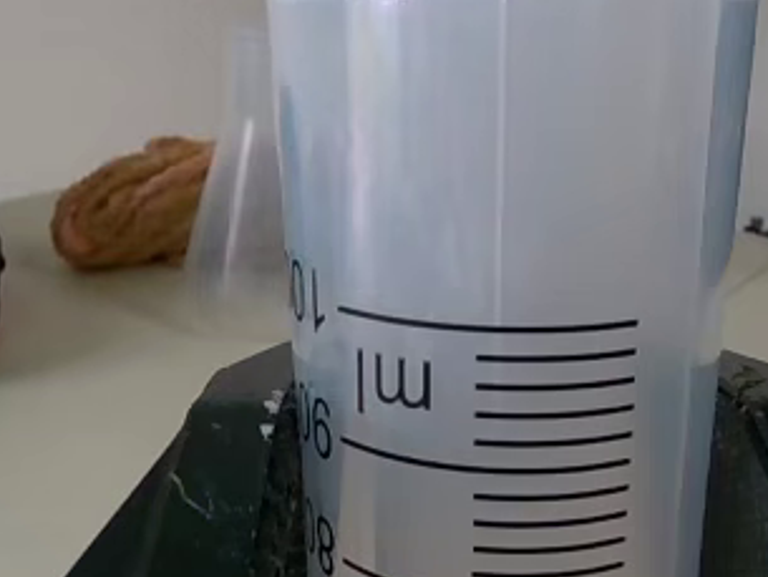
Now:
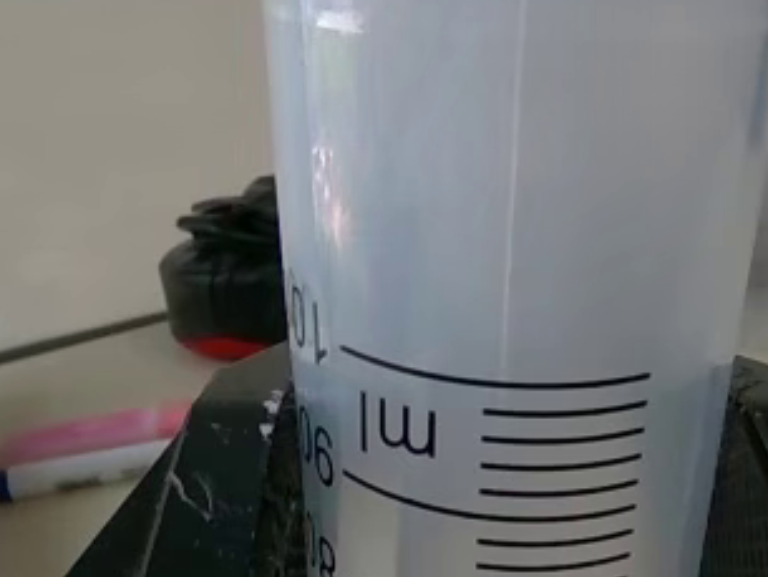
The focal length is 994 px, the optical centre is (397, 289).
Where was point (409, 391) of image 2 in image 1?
moved
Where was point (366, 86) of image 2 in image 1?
moved
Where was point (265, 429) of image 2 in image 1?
on the gripper
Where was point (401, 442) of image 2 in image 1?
moved
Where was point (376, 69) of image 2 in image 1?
moved
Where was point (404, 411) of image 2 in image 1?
moved
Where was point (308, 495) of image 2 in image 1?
on the gripper
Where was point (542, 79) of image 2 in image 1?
moved
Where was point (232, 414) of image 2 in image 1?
on the gripper
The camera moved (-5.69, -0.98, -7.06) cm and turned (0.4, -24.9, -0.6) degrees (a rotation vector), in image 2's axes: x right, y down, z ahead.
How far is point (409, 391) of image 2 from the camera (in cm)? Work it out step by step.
Match in image 1: it moved, so can't triangulate
Estimated depth ≈ 7.3 cm
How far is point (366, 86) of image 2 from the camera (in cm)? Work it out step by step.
Match in image 1: it moved, so can't triangulate
Estimated depth ≈ 6.8 cm
